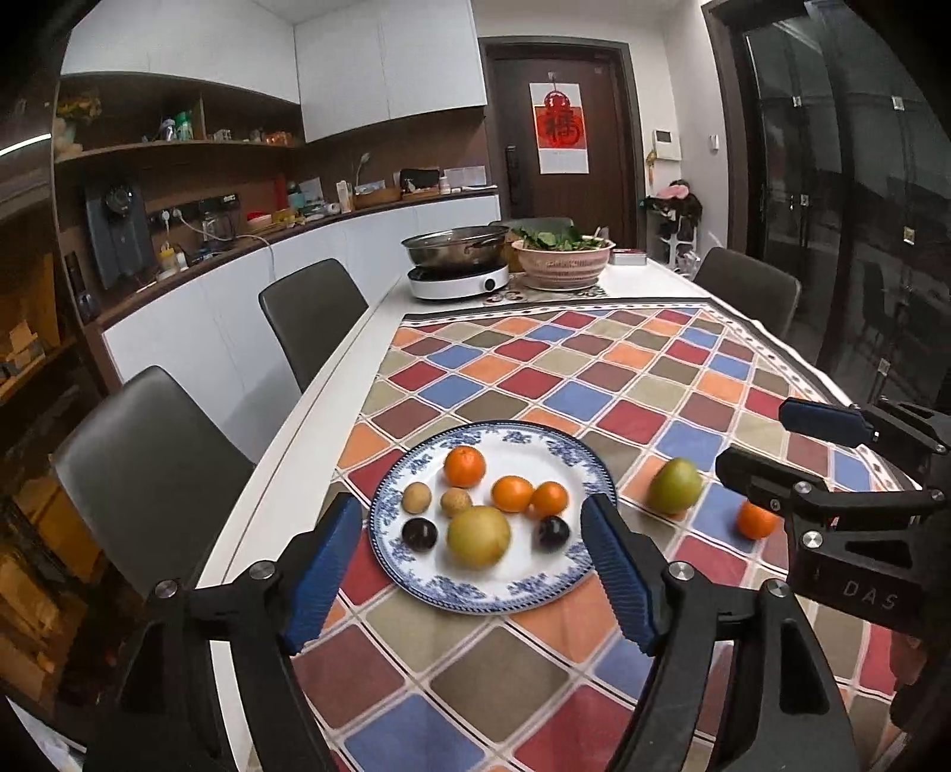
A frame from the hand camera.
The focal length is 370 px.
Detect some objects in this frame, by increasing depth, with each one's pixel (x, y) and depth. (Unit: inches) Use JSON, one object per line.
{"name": "green pear", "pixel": [478, 537], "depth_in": 9.6}
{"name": "blue and white plate", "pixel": [526, 577], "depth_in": 9.7}
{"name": "green pear", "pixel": [677, 486], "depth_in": 10.1}
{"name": "dark purple plum", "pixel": [421, 534], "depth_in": 10.8}
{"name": "gray chair", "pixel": [758, 289], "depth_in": 25.0}
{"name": "metal pan", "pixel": [460, 249], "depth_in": 29.5}
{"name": "pink bowl", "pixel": [547, 270], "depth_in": 30.2}
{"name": "gray chair", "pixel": [311, 310], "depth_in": 33.4}
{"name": "green leafy vegetable", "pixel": [571, 239], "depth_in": 33.8}

